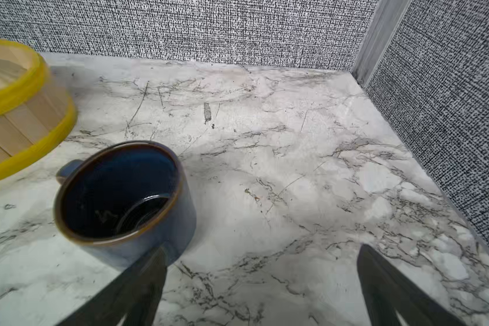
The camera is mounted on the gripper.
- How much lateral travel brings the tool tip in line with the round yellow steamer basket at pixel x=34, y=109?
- 22.4 cm left
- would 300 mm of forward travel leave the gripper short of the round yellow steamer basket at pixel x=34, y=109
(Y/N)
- N
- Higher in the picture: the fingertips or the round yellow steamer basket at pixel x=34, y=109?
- the round yellow steamer basket at pixel x=34, y=109
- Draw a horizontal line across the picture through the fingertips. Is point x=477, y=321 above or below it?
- below
